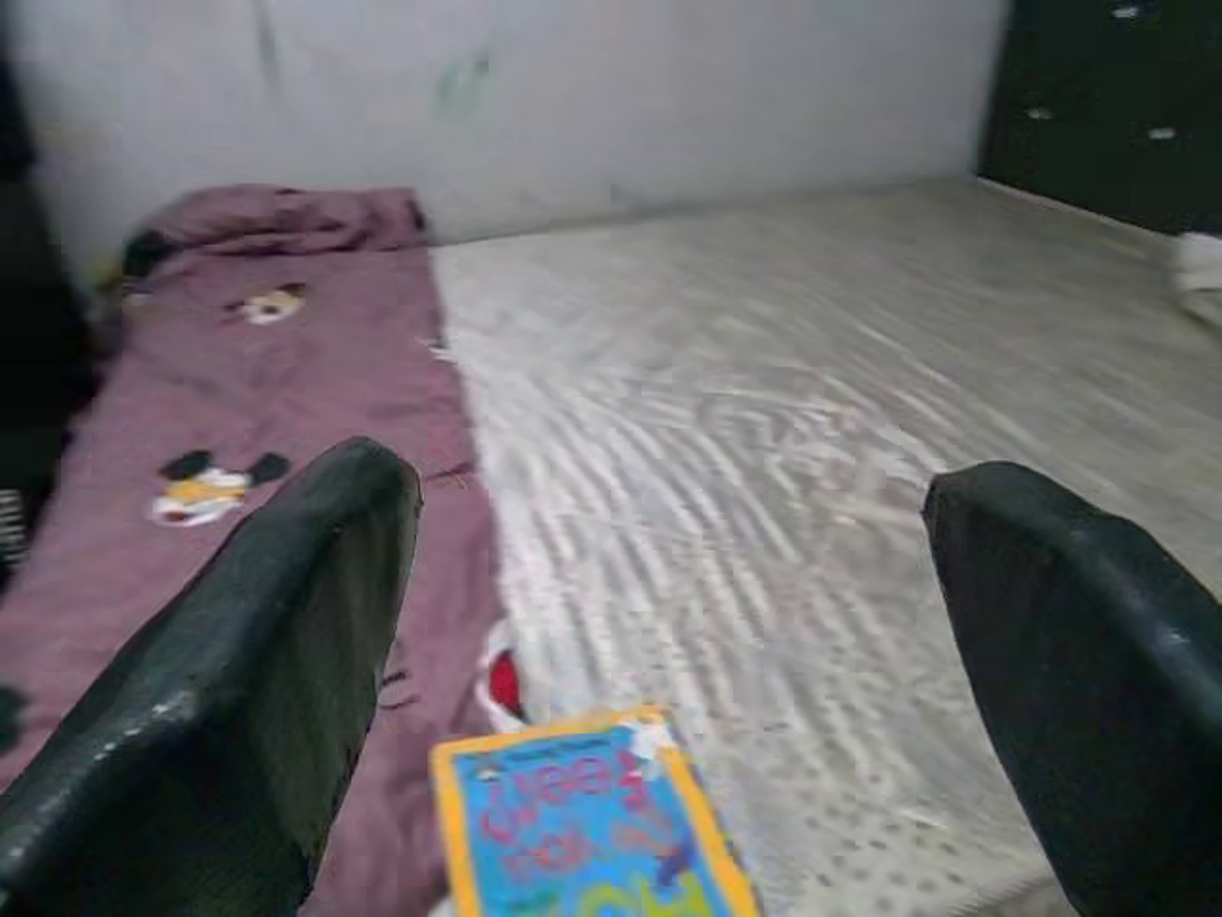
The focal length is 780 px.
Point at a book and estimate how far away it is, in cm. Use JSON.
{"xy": [583, 816], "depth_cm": 47.2}
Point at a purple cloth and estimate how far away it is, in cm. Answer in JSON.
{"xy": [226, 386], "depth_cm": 94.5}
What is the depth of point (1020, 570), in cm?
8.1
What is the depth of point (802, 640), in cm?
60.6
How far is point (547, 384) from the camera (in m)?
0.974
